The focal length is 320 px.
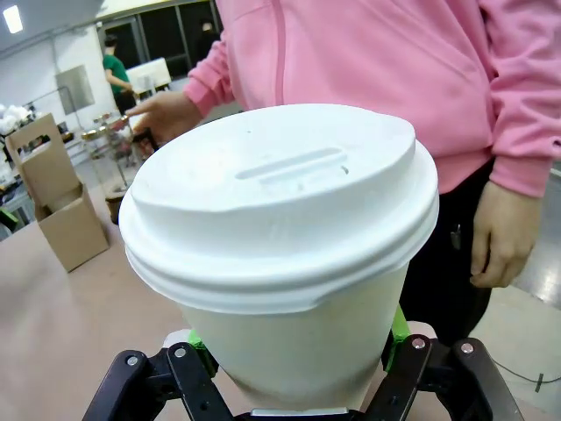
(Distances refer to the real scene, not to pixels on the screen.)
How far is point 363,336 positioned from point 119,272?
0.382 meters

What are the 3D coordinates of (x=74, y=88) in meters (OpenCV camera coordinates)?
(-3.773, -2.373, 4.643)

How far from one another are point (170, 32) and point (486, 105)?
658.7 centimetres

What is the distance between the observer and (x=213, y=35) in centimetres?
376.2

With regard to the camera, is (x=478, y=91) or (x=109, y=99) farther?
(x=109, y=99)

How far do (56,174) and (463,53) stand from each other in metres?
0.566

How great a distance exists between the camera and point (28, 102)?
409.0 cm

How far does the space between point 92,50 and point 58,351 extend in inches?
248.99

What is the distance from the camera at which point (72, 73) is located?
4504 mm

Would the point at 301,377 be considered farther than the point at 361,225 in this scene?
Yes

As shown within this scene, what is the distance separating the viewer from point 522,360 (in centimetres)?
86.7

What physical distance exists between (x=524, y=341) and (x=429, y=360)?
1.322 meters

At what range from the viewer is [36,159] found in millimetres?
393

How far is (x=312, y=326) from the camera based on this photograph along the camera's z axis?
7.1 centimetres

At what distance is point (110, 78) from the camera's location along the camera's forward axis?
334.1 centimetres

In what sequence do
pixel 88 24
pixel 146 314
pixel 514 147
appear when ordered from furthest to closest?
pixel 88 24 > pixel 146 314 > pixel 514 147

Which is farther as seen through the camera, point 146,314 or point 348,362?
point 146,314

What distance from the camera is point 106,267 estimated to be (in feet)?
1.305

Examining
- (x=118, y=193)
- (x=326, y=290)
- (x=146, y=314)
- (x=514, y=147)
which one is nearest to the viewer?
(x=326, y=290)

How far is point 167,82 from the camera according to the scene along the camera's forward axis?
4475mm

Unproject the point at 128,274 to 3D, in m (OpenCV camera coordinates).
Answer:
(-0.194, 0.073, 0.371)

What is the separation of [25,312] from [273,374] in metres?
0.446

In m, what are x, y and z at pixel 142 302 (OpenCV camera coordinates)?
(-0.154, 0.094, 0.324)
